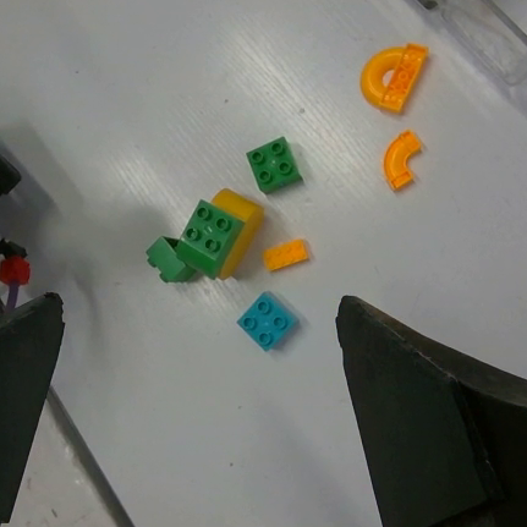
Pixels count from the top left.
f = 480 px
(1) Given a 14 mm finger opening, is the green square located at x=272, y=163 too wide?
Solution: Yes
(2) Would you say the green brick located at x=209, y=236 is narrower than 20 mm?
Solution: No
